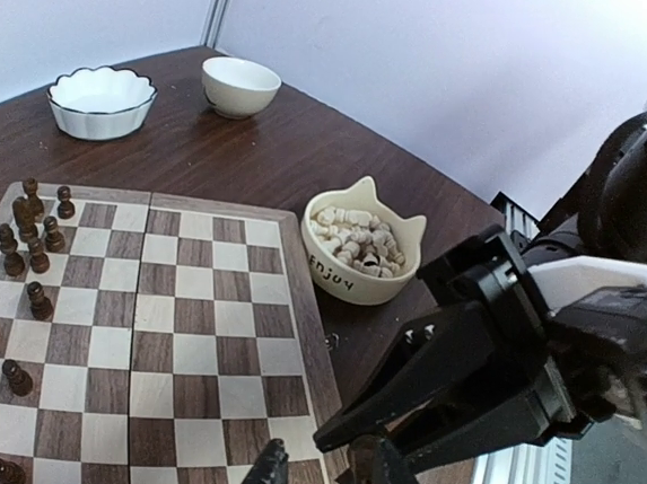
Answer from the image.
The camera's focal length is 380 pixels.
- point <131, 377> range from camera (m): 0.207
- Euclidean distance point <150, 0> to point <189, 50> (m): 0.148
- camera-to-point <57, 156> distance (m): 0.347
- point <189, 50> compared to point <123, 20>, nearer: point <123, 20>
- dist point <131, 377> to point <123, 20> (m): 0.612
- distance camera to point <252, 424> (m): 0.217
